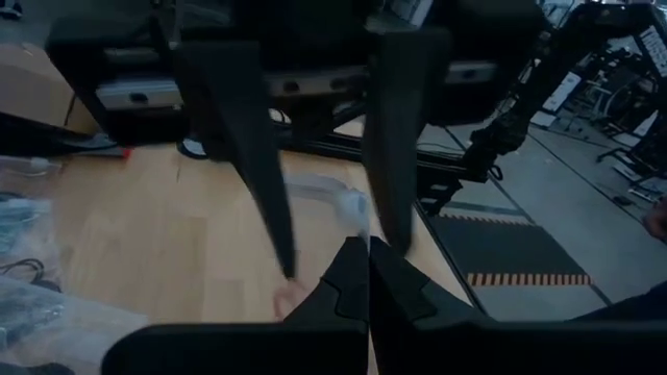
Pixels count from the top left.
Figure out whether the surface at x=131, y=326 or the surface at x=219, y=195 is nearer the camera. Answer in a sentence.
The surface at x=131, y=326 is closest.
Depth of the surface at x=628, y=110 from the viewer? Answer in a sentence.
I'd estimate 464.9 centimetres.
Taking 400 centimetres as the threshold, is the surface at x=463, y=216 beyond it from the camera? (yes/no)
no
What's the distance from my viewpoint to the surface at x=104, y=252? Tell me briefly.
Close to 35.9 centimetres.
Find the real distance, not the image one, between the surface at x=219, y=195 and the surface at x=104, y=252. Answer in a sentence.
It comes to 16.2 centimetres.
what's the real distance the surface at x=628, y=110 to the surface at x=131, y=326
Tell me briefly.
Straight line: 622.1 centimetres.
